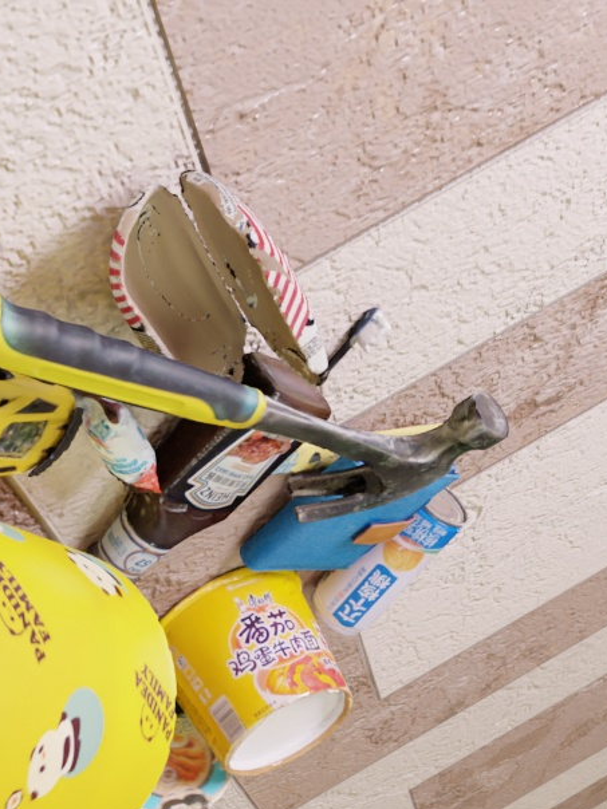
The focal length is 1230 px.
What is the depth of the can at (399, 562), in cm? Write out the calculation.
Edge pixels: (320, 621), (468, 514)
True span across the view ≈ 13.9 cm
Span in the image = √((468 - 320)² + (621 - 514)²) = 183 px
Depth = focal length × true span / span in the image = 1230 × 13.9 / 183 = 93.4 cm
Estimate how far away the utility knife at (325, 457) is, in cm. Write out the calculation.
Edge pixels: (293, 452), (437, 427)
True span across the view ≈ 10.1 cm
Span in the image = √((437 - 293)² + (452 - 427)²) = 146 px
Depth = focal length × true span / span in the image = 1230 × 10.1 / 146 = 85.1 cm
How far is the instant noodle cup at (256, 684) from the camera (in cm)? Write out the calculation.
Edge pixels: (210, 580), (289, 760)
True span across the view ≈ 14.8 cm
Span in the image = √((289 - 210)² + (760 - 580)²) = 197 px
Depth = focal length × true span / span in the image = 1230 × 14.8 / 197 = 92.4 cm
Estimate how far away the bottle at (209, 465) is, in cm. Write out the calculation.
Edge pixels: (298, 372), (108, 562)
True span across the view ≈ 16.5 cm
Span in the image = √((298 - 108)² + (562 - 372)²) = 269 px
Depth = focal length × true span / span in the image = 1230 × 16.5 / 269 = 75.4 cm
